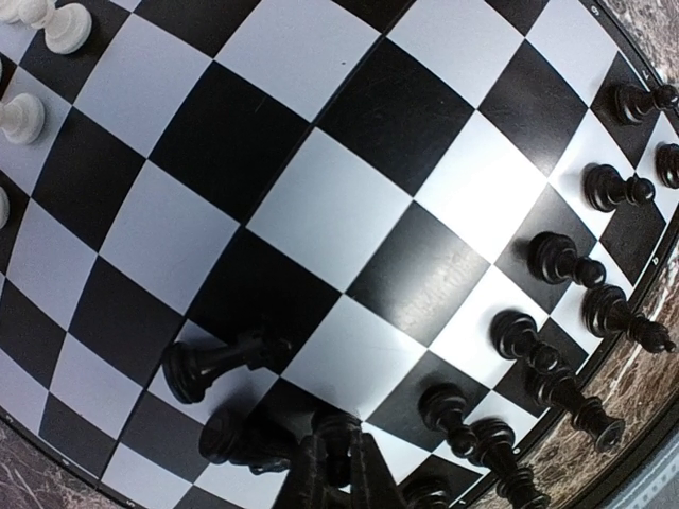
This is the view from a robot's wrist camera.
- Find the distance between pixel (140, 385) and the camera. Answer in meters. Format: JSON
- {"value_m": 0.101}
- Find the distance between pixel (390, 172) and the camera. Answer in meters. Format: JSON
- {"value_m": 0.092}
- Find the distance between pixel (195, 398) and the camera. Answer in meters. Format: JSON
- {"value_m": 0.088}
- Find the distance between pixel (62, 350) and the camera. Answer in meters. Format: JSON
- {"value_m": 0.097}
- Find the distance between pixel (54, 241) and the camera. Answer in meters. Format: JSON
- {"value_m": 0.089}
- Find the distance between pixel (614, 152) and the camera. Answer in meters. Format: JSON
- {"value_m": 0.095}
